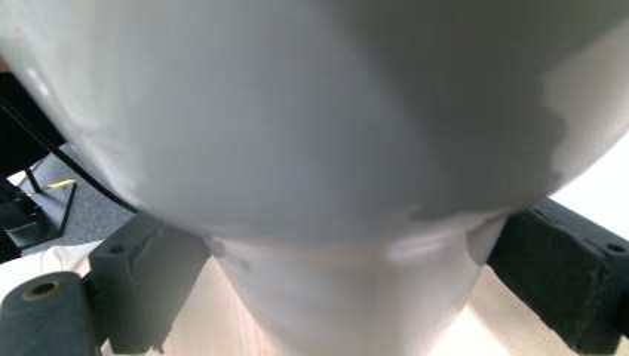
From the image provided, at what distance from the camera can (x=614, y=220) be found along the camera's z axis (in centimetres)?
21.5

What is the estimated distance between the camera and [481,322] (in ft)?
0.556

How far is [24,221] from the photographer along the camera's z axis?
48.42 inches

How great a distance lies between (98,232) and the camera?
1198mm

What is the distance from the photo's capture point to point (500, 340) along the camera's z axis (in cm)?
16.3

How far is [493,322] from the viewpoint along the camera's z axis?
6.65 inches
